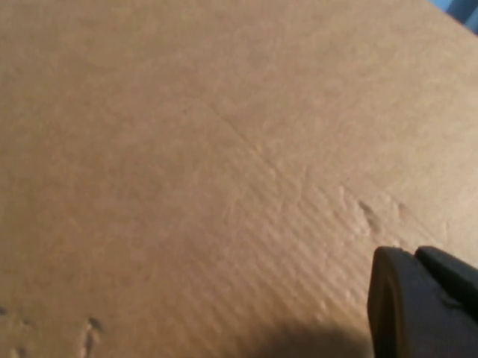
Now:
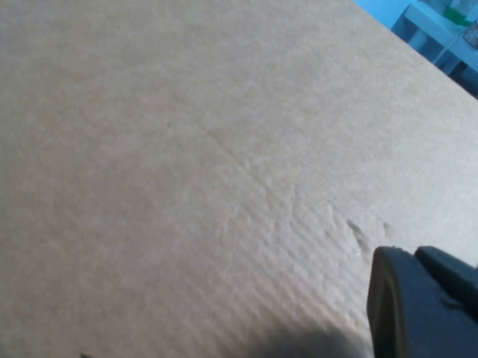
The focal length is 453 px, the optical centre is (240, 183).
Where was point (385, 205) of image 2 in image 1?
[403, 186]
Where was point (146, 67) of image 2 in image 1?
[168, 57]
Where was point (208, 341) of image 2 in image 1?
[206, 310]
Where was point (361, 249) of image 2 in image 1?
[371, 229]
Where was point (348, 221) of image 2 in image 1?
[360, 201]
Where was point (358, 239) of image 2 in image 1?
[369, 219]
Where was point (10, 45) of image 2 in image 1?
[43, 43]
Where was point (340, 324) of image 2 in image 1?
[339, 300]
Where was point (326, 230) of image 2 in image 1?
[334, 211]
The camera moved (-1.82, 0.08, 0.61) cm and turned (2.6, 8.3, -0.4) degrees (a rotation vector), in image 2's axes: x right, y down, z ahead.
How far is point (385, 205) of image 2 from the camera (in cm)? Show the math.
In image 1: (403, 186)
Lens distortion: small
Without the rotation = (403, 186) rotated by (-2.6, -8.3, 0.4) degrees = (332, 207)
Disparity in x = 332 - 385 = -53 px
Pixels from centre = 332 - 240 = 92 px
Depth = (focal length * move right - pixels from centre * move ahead) / disparity = (453 * (-1.82) - 92 * 0.61) / (-53) = (-824.46 - 56.12) / (-53) = -880.58 / (-53) = 16.6 cm
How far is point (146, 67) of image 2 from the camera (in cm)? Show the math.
In image 1: (168, 57)
Lens distortion: small
Without the rotation = (168, 57) rotated by (-2.6, -8.3, 0.4) degrees = (101, 74)
Disparity in x = 101 - 146 = -45 px
Pixels from centre = 101 - 240 = -139 px
Depth = (focal length * move right - pixels from centre * move ahead) / disparity = (453 * (-1.82) - (-139) * 0.61) / (-45) = (-824.46 - (-84.79)) / (-45) = -739.67 / (-45) = 16.4 cm
